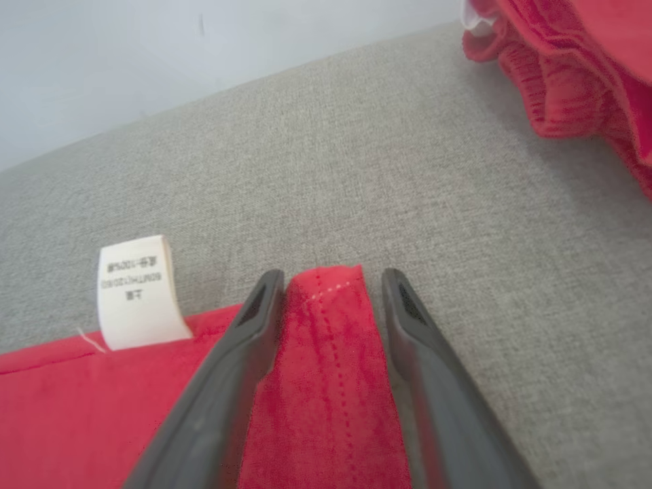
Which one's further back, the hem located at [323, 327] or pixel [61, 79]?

Pixel [61, 79].

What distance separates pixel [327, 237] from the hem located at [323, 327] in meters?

0.032 meters.

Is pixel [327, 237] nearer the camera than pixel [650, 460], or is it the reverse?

Pixel [650, 460].

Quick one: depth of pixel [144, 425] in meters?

0.092 meters.

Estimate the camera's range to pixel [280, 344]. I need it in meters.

0.095 meters.

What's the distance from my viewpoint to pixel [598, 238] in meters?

0.091 meters.

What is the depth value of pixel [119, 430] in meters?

0.092 meters.

